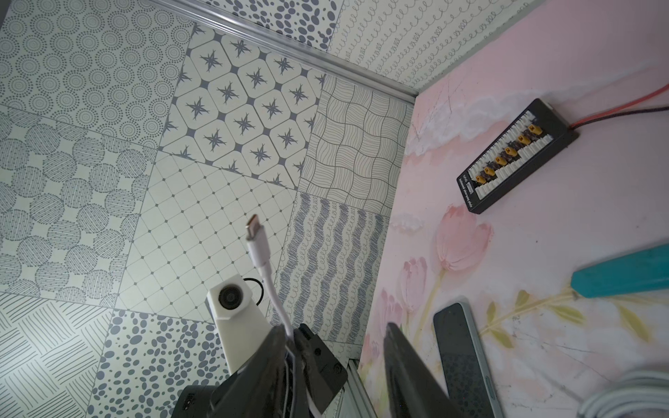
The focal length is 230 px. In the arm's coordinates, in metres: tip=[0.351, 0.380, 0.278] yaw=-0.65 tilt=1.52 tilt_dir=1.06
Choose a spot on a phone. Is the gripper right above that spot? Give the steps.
Phone: pixel (470, 388)
Going straight down, the gripper lands: right of the image
Error right in the image ≈ -0.172 m
Error up in the image ≈ 0.069 m
Image right, in the arm's axes = (cos(yaw), sin(yaw)) = (cos(-0.65), sin(-0.65)) = (0.796, -0.605)
Image up, in the arm's axes = (-sin(yaw), cos(yaw)) = (0.605, 0.796)
Move = error right * image right + error up * image up = -0.172 * (0.796, -0.605) + 0.069 * (0.605, 0.796) = (-0.095, 0.159) m
Target = tip + move = (0.351, 0.380) + (-0.095, 0.159) = (0.256, 0.539) m
Length of the move = sqrt((-0.095)^2 + 0.159^2) = 0.185 m
Lined up (within 0.02 m)? 0.185 >= 0.02, so no
